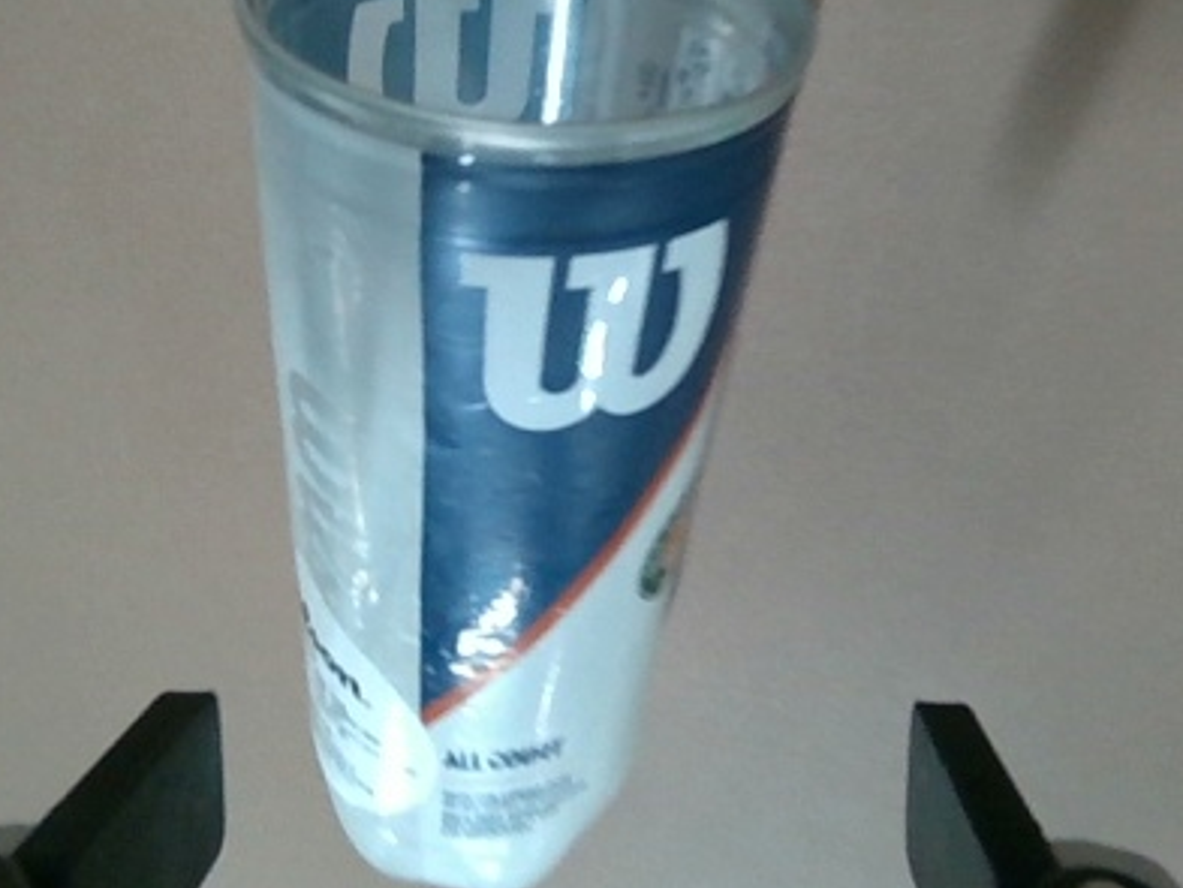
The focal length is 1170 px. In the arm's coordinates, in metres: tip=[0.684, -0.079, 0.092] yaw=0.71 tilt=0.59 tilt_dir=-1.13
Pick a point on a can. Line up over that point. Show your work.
Can: pixel (528, 79)
Where the gripper would land: (606, 607)
Error right in the picture ≈ -0.018 m
Error up in the picture ≈ 0.070 m
Picture right, in the arm's axes = (cos(yaw), sin(yaw)) = (cos(0.71), sin(0.71)) = (0.758, 0.652)
Picture up, in the arm's axes = (-sin(yaw), cos(yaw)) = (-0.652, 0.758)
Move = error right × picture right + error up × picture up = -0.018 × (0.758, 0.652) + 0.070 × (-0.652, 0.758) = (-0.059, 0.041) m
Goal = tip + move = (0.684, -0.079) + (-0.059, 0.041) = (0.625, -0.038) m
Distance to move = √((-0.059)² + 0.041²) = 0.072 m
Lined up to begin with (within 0.02 m)? 0.072 ≥ 0.02, so no
